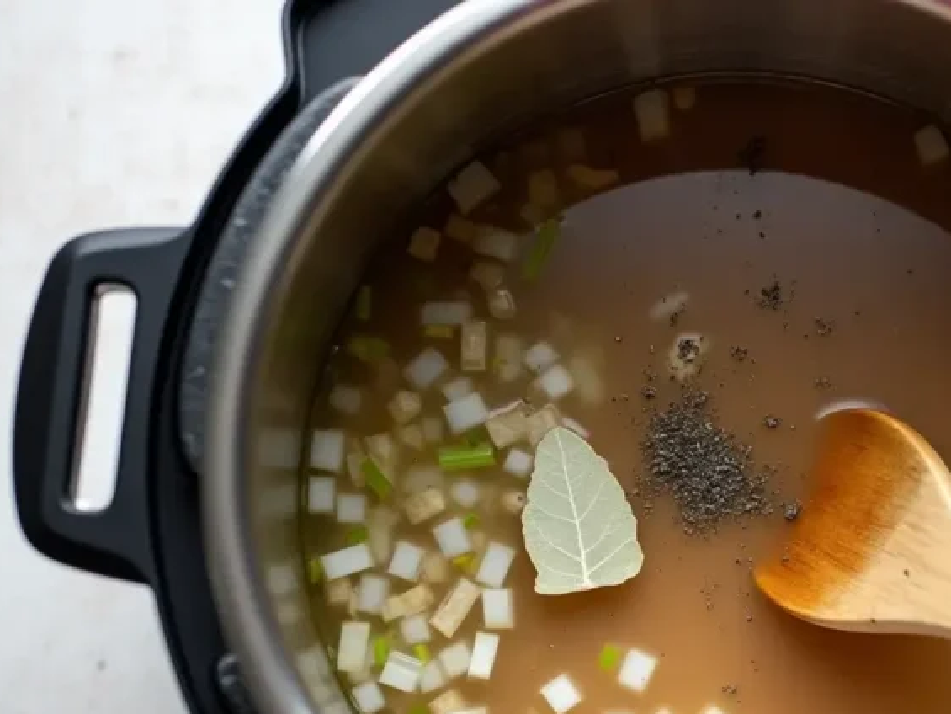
- measured depth of the black handle grip located at (68, 399): 47.7 centimetres
- point (497, 679) to the black handle grip located at (68, 399) dist: 15.7 centimetres
- distance camera to point (492, 270): 57.5 centimetres
